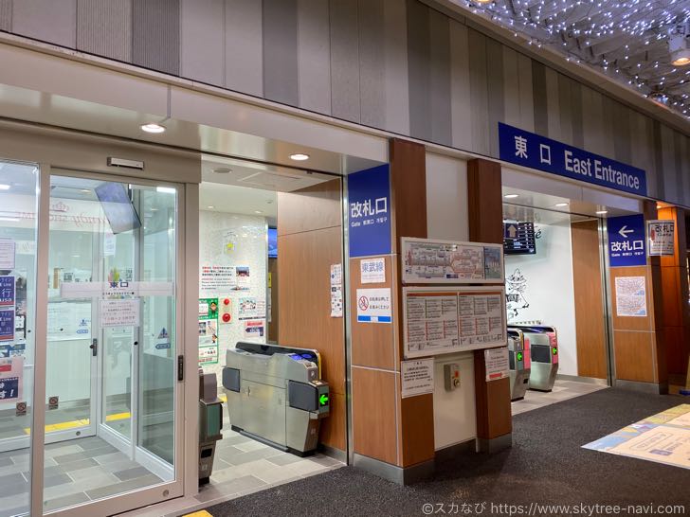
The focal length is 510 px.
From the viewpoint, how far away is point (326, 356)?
4.73 metres

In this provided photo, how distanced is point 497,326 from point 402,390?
1.38m

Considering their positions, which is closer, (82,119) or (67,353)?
(82,119)

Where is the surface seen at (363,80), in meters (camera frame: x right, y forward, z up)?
(0.15, 4.00, 1.40)

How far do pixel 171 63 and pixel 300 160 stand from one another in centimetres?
131

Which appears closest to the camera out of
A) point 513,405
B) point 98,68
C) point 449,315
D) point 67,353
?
point 98,68

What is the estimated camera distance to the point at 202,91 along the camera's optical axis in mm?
3160

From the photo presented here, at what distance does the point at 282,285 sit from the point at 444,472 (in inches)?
93.6

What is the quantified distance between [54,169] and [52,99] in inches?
27.5

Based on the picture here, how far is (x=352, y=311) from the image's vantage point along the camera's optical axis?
14.5ft

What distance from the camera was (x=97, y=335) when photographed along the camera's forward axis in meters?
3.63

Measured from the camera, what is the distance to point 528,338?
23.6ft

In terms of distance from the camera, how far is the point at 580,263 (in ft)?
26.3

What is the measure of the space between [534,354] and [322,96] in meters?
5.34

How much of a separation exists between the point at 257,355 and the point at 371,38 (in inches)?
125

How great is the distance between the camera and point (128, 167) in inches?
139

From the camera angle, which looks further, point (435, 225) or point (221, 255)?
point (221, 255)

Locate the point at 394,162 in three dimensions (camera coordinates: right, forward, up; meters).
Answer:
(0.40, 4.11, 0.78)

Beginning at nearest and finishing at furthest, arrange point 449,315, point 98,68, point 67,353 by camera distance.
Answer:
point 98,68 < point 67,353 < point 449,315

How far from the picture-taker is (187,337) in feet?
12.2

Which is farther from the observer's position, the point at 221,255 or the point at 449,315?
the point at 221,255

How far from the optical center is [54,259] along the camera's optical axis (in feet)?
11.1

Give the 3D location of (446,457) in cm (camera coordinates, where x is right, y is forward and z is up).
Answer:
(89, 445, -174)
